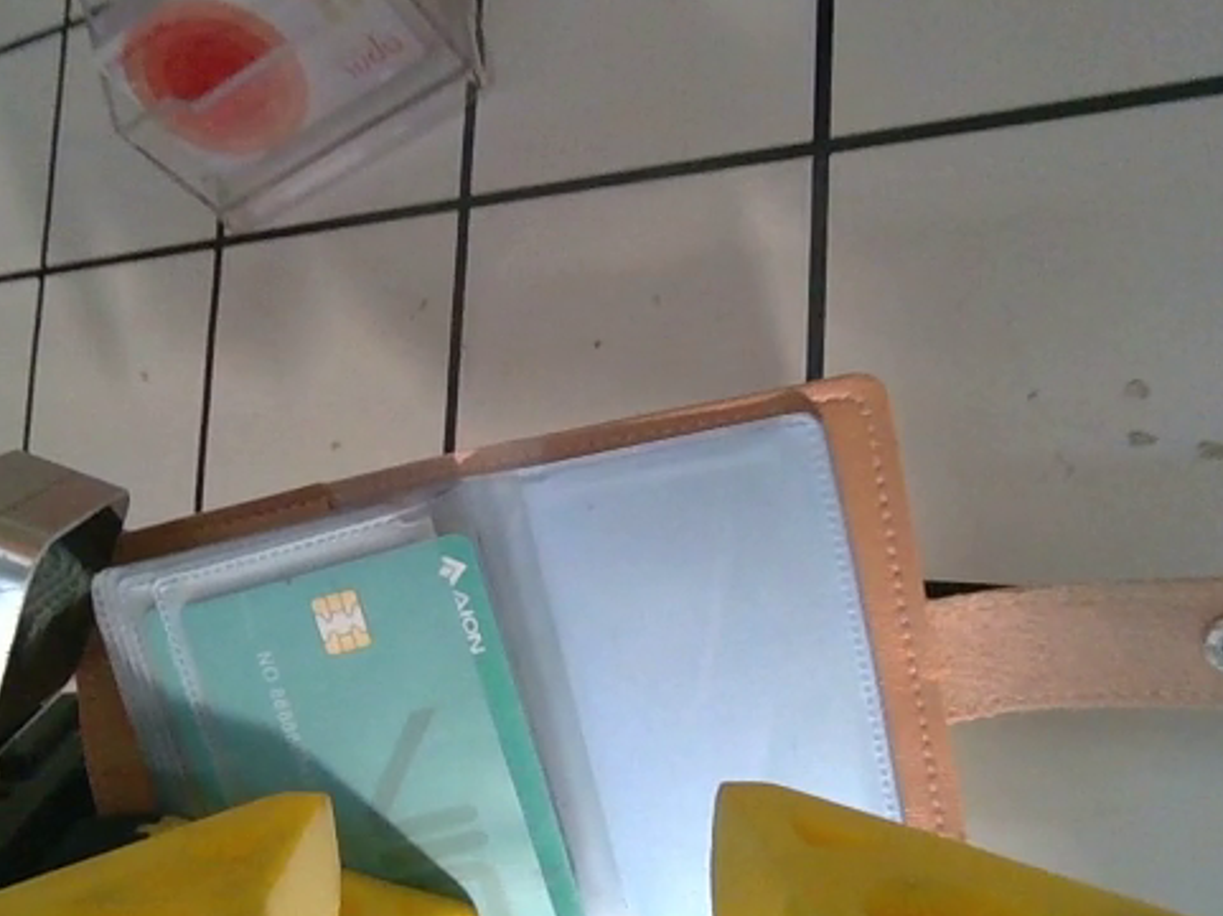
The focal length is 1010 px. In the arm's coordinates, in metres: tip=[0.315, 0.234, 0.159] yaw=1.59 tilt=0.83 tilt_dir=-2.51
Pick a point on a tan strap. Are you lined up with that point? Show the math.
Tan strap: pixel (1201, 662)
Where the gripper would land if it went straight down: (798, 755)
Error right in the image ≈ 0.058 m
Error up in the image ≈ 0.013 m
Image right, in the arm's axes = (cos(yaw), sin(yaw)) = (cos(1.59), sin(1.59)) = (-0.019, 1.000)
Image up, in the arm's axes = (-sin(yaw), cos(yaw)) = (-1.000, -0.019)
Move = error right × image right + error up × image up = 0.058 × (-0.019, 1.000) + 0.013 × (-1.000, -0.019) = (-0.014, 0.058) m
Target = tip + move = (0.315, 0.234) + (-0.014, 0.058) = (0.301, 0.292) m
Distance to move = √((-0.014)² + 0.058²) = 0.060 m
Lined up (within 0.02 m)? 0.060 ≥ 0.02, so no
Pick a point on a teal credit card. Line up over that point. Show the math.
Teal credit card: pixel (354, 683)
Where the gripper would land if it went straight down: (798, 755)
Error right in the image ≈ -0.069 m
Error up in the image ≈ 0.012 m
Image right, in the arm's axes = (cos(yaw), sin(yaw)) = (cos(1.59), sin(1.59)) = (-0.019, 1.000)
Image up, in the arm's axes = (-sin(yaw), cos(yaw)) = (-1.000, -0.019)
Move = error right × image right + error up × image up = -0.069 × (-0.019, 1.000) + 0.012 × (-1.000, -0.019) = (-0.011, -0.069) m
Target = tip + move = (0.315, 0.234) + (-0.011, -0.069) = (0.304, 0.165) m
Distance to move = √((-0.011)² + (-0.069)²) = 0.070 m
Already lined up (within 0.02 m)? 0.070 ≥ 0.02, so no
